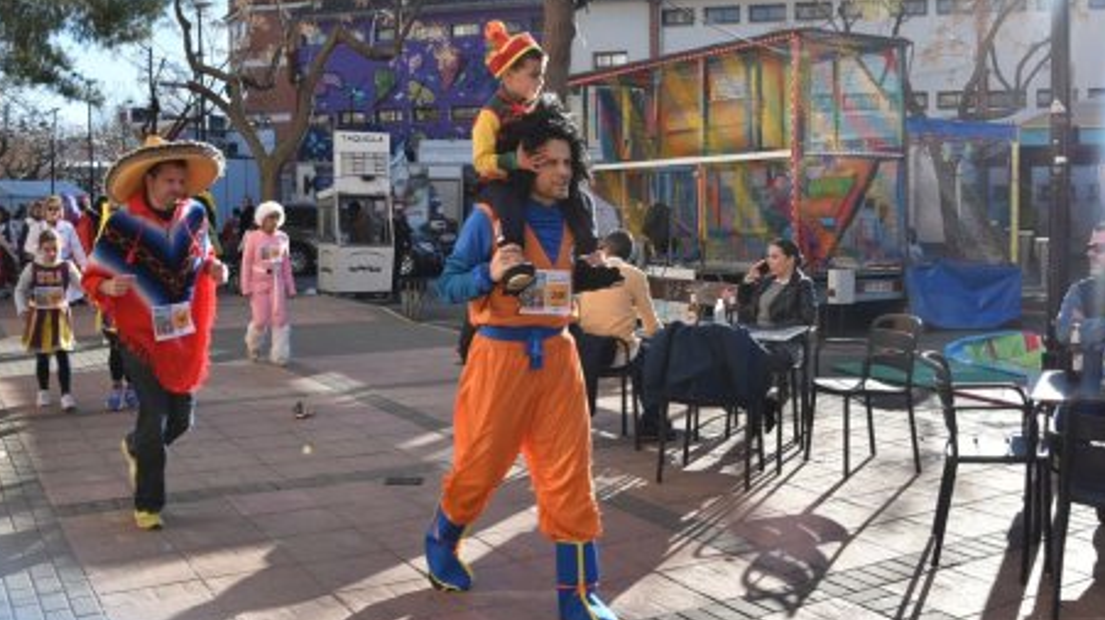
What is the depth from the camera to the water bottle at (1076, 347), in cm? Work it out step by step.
Edges: (1075, 316), (1075, 380)
True size across the view ≈ 30.7 cm
Size in pixels = 380 − 316 = 64 px
Focal length ≈ 1190 px
Distance = focal length × true size ÷ size in pixels = 1190 × 30.7 ÷ 64 = 570.8 cm
